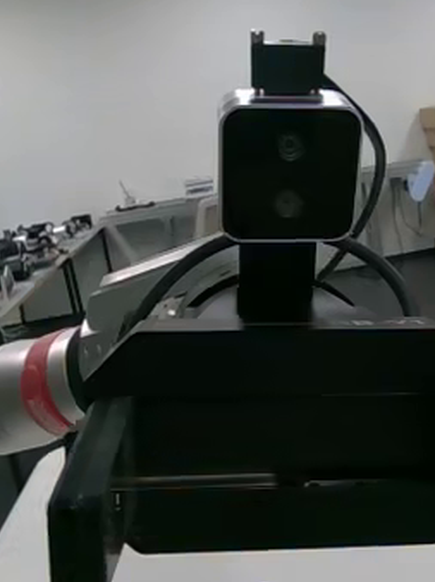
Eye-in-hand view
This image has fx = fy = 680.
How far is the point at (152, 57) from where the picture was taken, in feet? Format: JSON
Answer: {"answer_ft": 16.1}
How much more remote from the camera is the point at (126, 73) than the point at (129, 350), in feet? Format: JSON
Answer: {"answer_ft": 15.6}
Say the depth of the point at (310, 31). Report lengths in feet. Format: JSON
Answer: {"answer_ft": 15.9}
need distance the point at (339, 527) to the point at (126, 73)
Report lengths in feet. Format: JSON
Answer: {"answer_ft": 16.6}
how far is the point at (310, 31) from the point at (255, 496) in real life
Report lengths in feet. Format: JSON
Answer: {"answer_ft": 16.7}
